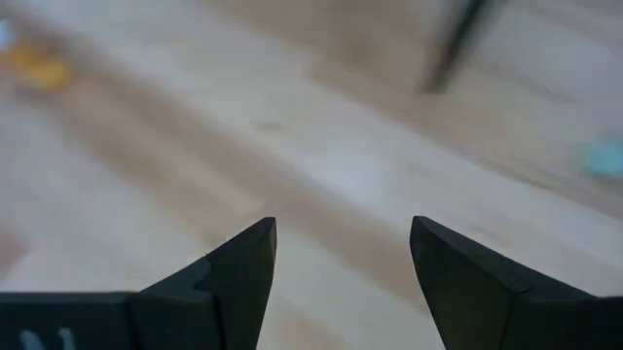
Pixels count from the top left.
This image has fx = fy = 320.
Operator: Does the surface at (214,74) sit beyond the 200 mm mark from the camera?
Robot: yes
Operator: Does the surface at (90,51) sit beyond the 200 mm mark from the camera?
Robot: yes
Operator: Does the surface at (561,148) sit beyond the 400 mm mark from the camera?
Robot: no
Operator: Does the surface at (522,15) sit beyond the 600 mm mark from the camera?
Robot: no
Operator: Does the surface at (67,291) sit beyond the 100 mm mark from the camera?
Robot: yes
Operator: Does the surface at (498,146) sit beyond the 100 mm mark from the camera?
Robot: yes
